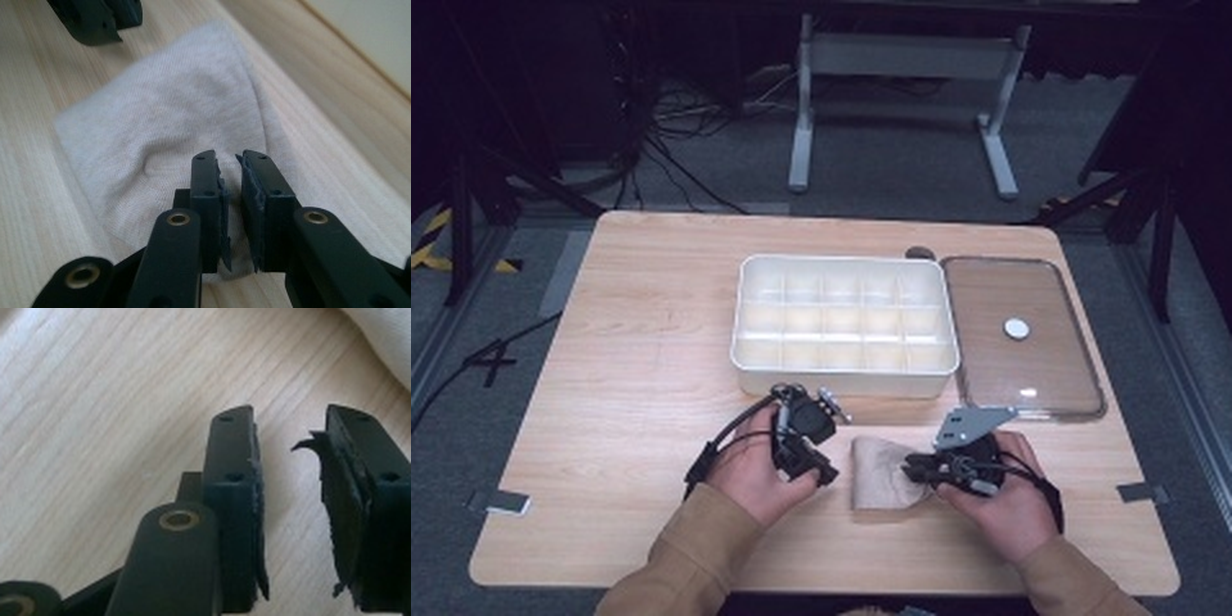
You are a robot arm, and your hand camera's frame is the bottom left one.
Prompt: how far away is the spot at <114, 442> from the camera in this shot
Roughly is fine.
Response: Approximately 5 in

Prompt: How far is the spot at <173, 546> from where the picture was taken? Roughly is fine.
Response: Approximately 3 in

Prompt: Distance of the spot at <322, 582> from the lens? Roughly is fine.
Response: Approximately 5 in

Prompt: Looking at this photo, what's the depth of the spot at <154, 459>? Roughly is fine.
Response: Approximately 5 in

